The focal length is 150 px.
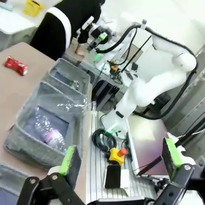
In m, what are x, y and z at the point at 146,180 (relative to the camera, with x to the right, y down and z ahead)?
(0.268, 0.486, 0.852)

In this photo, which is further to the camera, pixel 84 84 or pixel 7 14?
pixel 7 14

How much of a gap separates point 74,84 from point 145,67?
2.457 m

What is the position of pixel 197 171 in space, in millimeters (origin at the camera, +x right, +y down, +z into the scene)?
(65, 48, 86)

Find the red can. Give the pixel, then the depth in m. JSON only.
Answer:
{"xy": [15, 65], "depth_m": 0.646}

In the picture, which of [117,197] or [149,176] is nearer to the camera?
[117,197]

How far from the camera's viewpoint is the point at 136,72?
2868 mm

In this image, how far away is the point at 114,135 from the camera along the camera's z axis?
97.8cm

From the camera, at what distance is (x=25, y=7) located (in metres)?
1.704

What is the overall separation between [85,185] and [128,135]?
63.9 cm

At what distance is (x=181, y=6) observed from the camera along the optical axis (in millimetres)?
2254

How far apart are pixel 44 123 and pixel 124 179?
453 mm

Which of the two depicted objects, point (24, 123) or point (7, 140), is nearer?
point (7, 140)

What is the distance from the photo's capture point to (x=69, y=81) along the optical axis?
35.85 inches

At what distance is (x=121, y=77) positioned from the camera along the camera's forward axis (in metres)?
2.079

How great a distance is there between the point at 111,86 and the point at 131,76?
16.76 inches

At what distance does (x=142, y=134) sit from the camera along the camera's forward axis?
43.20 inches

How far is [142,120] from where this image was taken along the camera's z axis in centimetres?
123.2
